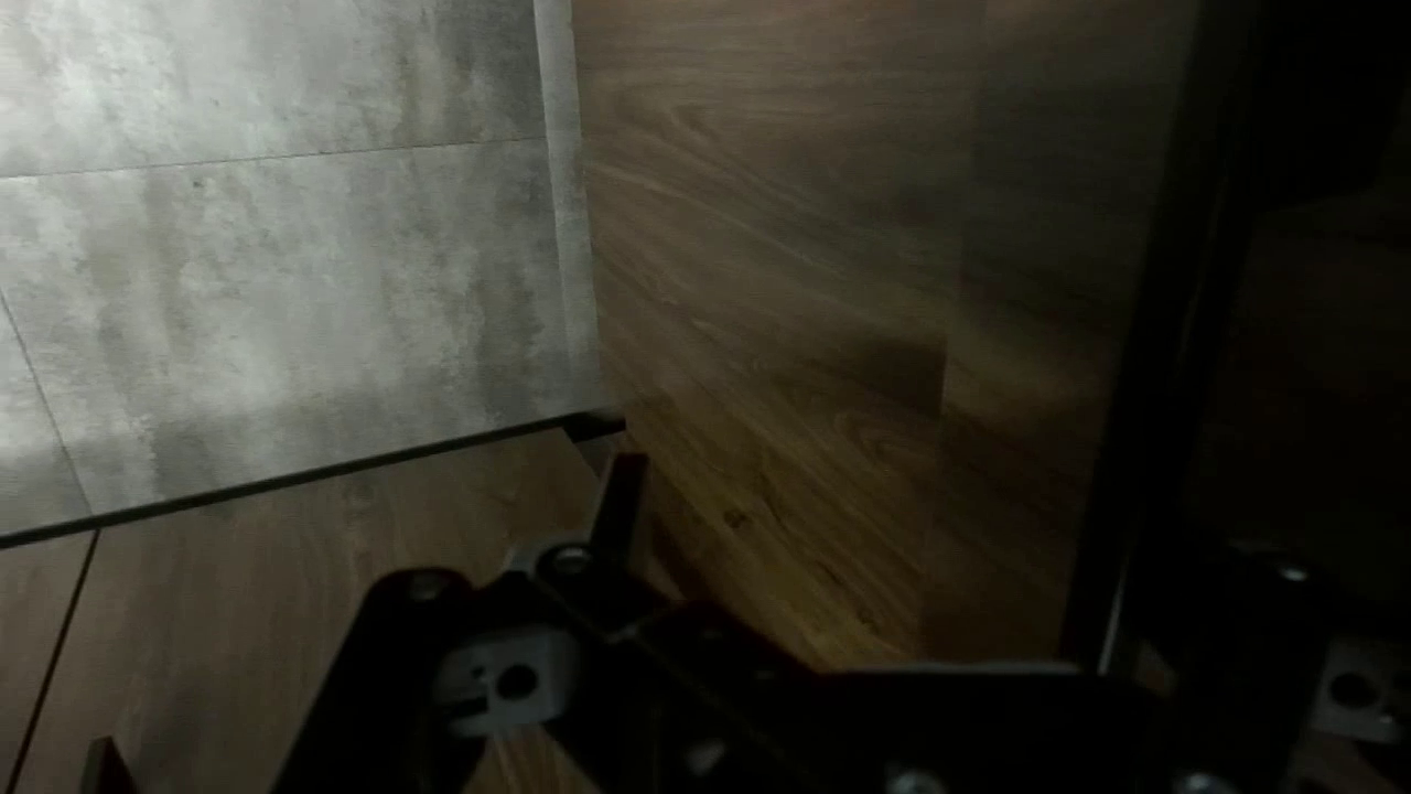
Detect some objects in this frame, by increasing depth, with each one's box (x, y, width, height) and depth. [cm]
1. wooden cabinet: [17, 430, 578, 364], 53.5 cm
2. wooden cabinet: [0, 533, 91, 247], 59.9 cm

